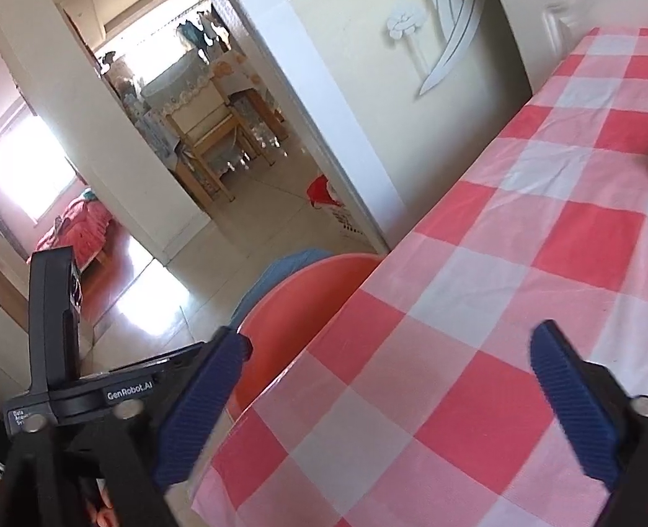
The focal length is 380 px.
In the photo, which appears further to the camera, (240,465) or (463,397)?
(240,465)

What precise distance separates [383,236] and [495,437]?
0.389 metres

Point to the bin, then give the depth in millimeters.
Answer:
(299, 315), 455 millimeters

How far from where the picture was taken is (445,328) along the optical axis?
20.2 centimetres

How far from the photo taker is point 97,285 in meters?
3.013

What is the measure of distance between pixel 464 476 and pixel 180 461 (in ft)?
0.410

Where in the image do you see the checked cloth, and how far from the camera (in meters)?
[515,346], 0.169 meters

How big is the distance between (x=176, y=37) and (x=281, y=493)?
16.979 feet

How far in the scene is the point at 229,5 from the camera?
0.338 metres

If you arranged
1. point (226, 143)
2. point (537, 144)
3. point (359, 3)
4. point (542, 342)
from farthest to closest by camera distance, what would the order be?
point (226, 143), point (359, 3), point (537, 144), point (542, 342)

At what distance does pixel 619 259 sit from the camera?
0.156 meters

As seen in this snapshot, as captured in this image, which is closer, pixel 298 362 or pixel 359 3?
pixel 298 362

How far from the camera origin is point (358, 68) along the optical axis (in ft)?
1.452

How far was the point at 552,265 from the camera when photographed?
0.597 ft

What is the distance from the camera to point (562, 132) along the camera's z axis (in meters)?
0.239

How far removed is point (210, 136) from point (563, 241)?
7.529 feet

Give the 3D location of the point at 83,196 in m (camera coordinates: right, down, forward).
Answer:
(-2.801, -0.664, 3.687)

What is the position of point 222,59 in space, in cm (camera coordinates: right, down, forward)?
(-71.5, -130.2, 219.0)

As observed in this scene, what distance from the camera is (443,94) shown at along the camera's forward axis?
1.704 feet
